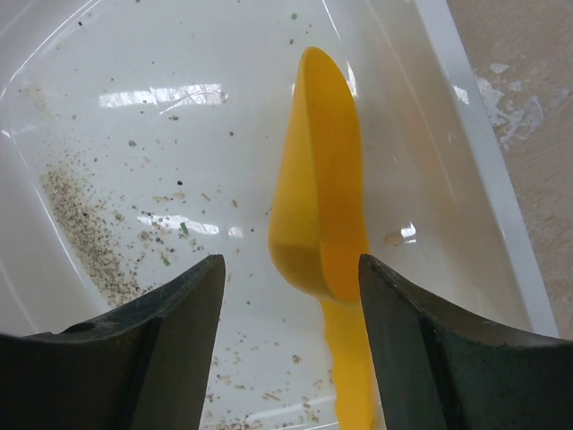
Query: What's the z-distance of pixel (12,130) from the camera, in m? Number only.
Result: 0.230
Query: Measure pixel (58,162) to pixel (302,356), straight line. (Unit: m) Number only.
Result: 0.208
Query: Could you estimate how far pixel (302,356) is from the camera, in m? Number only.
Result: 0.238
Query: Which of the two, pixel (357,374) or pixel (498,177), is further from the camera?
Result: pixel (357,374)
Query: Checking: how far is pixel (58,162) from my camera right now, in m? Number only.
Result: 0.231
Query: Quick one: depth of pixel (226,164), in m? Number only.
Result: 0.211
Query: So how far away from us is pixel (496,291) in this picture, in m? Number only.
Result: 0.205
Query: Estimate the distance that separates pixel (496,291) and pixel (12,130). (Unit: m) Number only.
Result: 0.321
